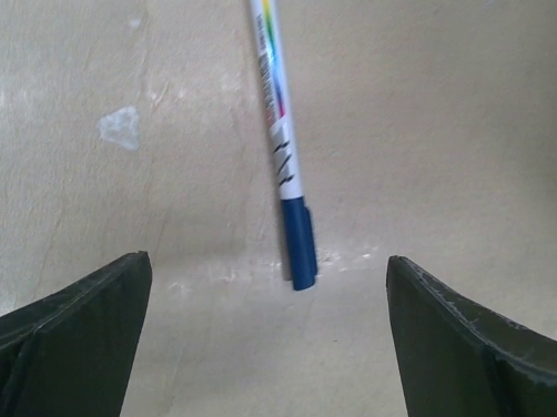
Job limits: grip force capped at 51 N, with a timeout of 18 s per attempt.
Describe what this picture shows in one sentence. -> A white pen or marker with a dark blue cap and rainbow-colored markings lies on a worn beige surface, with two dark gripper fingers at the bottom edge of the view.
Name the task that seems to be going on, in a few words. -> Probably picking up a marker or pen
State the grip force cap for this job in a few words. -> 51 N
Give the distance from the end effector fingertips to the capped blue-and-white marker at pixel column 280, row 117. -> The distance from the fingertips to the capped blue-and-white marker at pixel column 280, row 117 is 8.1 centimetres.
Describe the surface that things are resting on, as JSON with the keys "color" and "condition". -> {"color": "beige", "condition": "scuffed and marked"}
